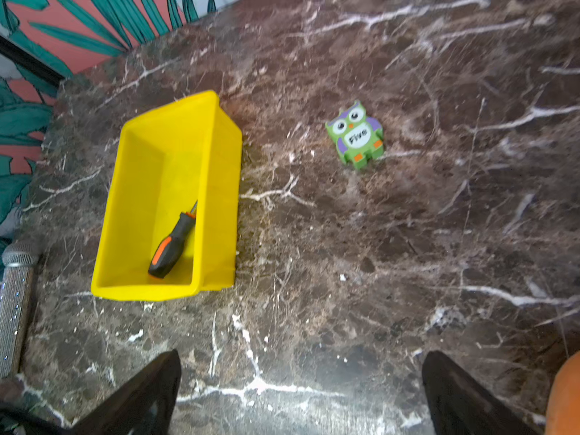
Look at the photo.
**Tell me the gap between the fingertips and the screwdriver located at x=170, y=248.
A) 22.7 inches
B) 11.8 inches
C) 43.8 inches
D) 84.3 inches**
B

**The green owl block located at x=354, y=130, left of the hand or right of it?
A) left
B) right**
B

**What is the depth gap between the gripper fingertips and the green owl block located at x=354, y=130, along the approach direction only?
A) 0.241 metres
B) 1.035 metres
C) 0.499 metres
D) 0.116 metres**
A

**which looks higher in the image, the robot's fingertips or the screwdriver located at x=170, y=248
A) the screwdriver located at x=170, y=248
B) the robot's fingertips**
A

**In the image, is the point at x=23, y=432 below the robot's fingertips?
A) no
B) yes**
B

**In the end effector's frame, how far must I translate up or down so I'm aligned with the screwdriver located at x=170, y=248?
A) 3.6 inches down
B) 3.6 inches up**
A

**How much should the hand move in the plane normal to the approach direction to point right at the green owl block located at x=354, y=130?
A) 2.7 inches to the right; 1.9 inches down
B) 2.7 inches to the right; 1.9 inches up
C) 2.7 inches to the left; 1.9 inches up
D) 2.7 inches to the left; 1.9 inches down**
B

